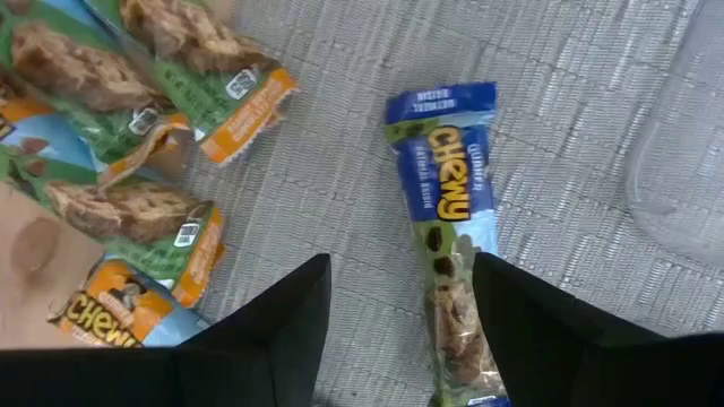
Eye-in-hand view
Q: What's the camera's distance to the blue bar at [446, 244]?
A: 13.7cm
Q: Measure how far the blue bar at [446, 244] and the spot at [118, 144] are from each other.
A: 13.3cm
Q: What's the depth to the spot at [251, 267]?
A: 15.4cm
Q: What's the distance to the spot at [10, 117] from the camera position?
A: 13.9cm
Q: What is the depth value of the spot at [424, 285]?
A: 14.5cm
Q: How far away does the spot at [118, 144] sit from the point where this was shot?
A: 14.3cm
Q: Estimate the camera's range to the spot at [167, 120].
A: 14.0cm
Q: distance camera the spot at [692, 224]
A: 14.6cm
